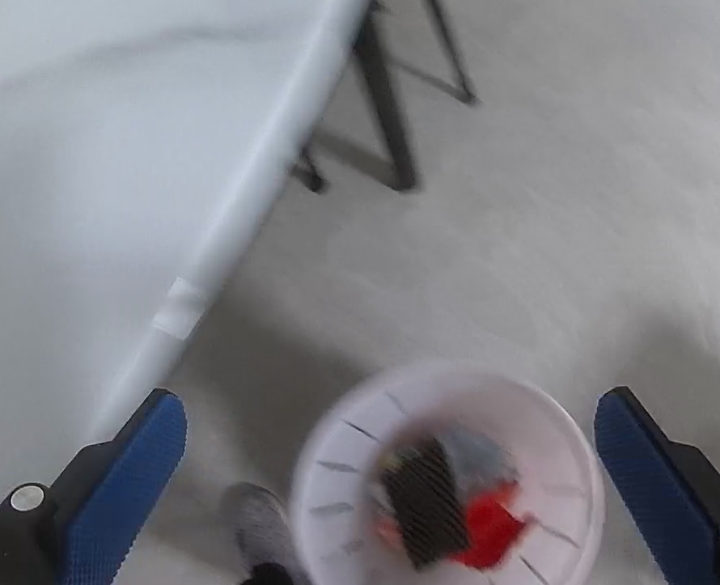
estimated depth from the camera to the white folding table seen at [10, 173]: 27.0 centimeters
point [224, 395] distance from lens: 98.2 centimeters
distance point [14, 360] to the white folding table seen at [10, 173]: 13.4 centimeters
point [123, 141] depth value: 25.5 centimeters
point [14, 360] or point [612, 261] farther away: point [612, 261]
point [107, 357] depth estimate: 21.4 centimeters
